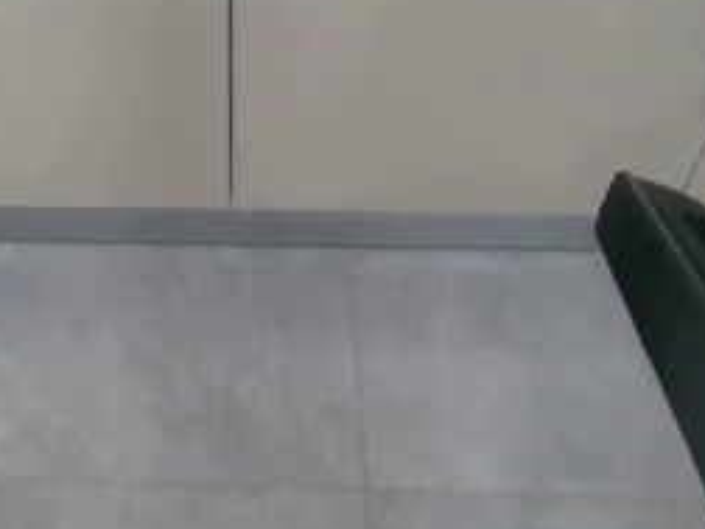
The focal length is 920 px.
### What depth does the camera see the surface at (454, 166) at?
Roughly 868 millimetres

### How far off is the floor tiles near (236, 505) from whoever took this picture?
Roughly 823 millimetres

### the surface at (79, 239) further from lens than the surface at (32, 12)
Reply YES or NO.
YES

### please estimate depth for the surface at (642, 463)
Roughly 908 millimetres

### Tell me the distance between the camera and the surface at (407, 292).
Roughly 1002 millimetres

### Is the surface at (43, 328) in excess of 600 millimetres from the lens? Reply YES or NO.
YES

